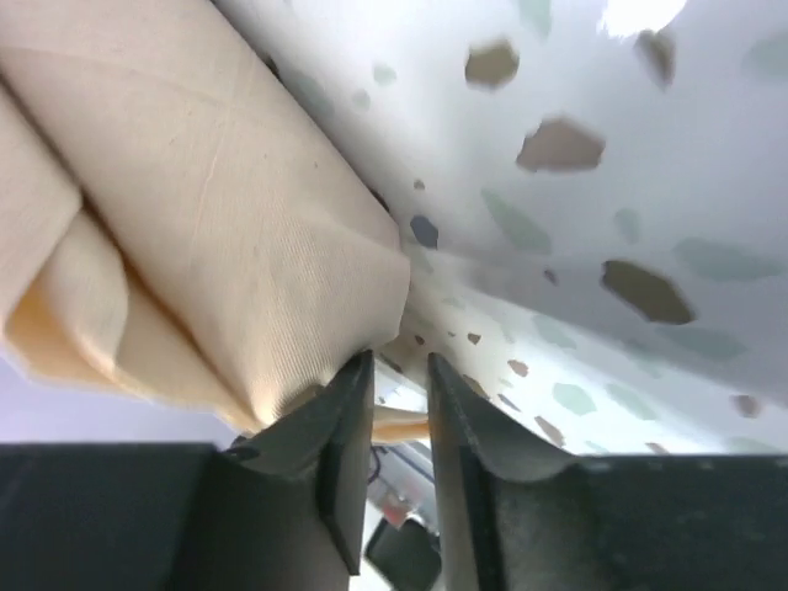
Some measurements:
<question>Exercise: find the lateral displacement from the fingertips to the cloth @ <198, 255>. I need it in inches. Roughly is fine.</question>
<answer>2 in to the left</answer>
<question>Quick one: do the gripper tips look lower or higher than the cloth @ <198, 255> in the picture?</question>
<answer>lower</answer>
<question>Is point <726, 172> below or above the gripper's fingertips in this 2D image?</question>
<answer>above</answer>
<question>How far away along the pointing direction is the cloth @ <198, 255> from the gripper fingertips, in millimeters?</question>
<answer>13 mm</answer>
